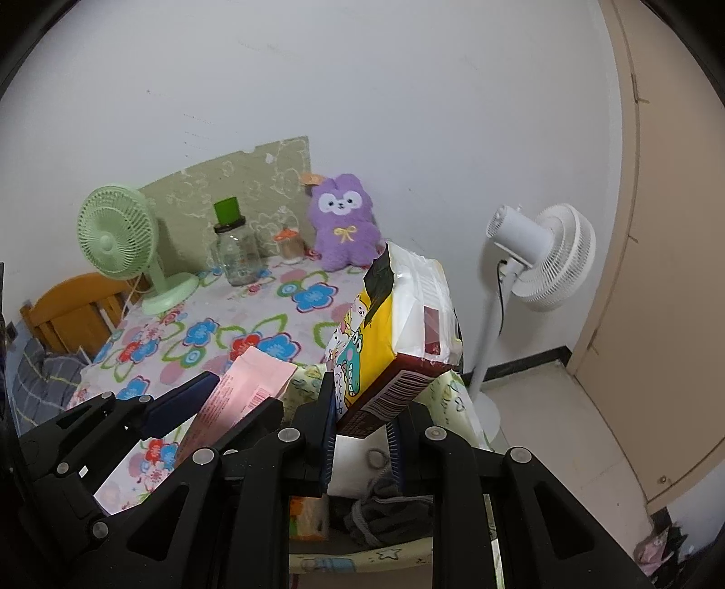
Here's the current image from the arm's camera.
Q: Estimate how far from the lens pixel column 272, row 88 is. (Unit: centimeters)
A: approximately 45.7 centimeters
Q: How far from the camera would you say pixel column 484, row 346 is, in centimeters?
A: approximately 82.0 centimeters
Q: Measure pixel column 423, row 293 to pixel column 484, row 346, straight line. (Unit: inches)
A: approximately 33.1 inches
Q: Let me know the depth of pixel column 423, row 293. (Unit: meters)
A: approximately 0.077 meters
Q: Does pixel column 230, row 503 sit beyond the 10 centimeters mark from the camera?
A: no
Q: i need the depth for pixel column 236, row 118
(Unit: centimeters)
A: approximately 48.3 centimeters
